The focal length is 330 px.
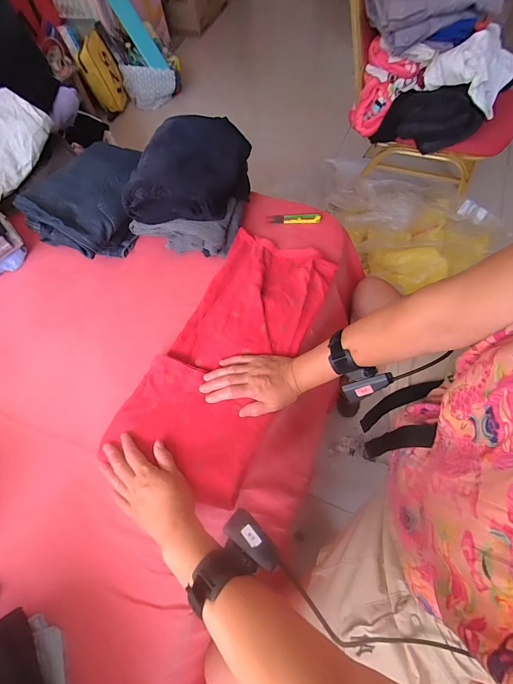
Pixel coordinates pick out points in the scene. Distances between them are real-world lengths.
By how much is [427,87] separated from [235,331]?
96.6 cm

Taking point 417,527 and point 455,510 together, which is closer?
point 455,510

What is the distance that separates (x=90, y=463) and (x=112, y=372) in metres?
0.151

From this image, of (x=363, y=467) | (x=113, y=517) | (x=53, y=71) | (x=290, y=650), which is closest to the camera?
(x=290, y=650)

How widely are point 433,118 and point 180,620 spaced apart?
4.348 ft

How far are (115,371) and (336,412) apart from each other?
73.6cm

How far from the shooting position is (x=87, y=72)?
181.9 cm

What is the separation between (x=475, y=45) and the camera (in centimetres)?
83.1

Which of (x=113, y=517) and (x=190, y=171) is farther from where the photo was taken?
(x=190, y=171)

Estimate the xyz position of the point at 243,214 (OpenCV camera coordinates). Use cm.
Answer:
(-2.7, -27.0, 69.6)

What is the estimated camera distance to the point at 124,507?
0.449 m

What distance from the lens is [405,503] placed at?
1.388 feet

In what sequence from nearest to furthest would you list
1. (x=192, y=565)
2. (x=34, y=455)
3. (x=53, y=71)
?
(x=192, y=565) → (x=34, y=455) → (x=53, y=71)

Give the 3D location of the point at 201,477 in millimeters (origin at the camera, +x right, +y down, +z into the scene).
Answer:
(-76, 188, 454)

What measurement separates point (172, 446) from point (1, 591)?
0.961 feet

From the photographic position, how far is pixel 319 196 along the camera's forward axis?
4.607 ft

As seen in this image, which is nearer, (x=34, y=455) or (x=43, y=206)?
(x=34, y=455)

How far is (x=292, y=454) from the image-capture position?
642 millimetres

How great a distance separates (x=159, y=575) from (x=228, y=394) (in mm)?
259

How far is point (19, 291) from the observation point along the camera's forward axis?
67.5cm

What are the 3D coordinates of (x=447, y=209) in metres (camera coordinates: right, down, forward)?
(0.687, -0.476, 1.179)

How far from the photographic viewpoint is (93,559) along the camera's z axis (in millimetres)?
447

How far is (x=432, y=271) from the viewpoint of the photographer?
3.736 feet
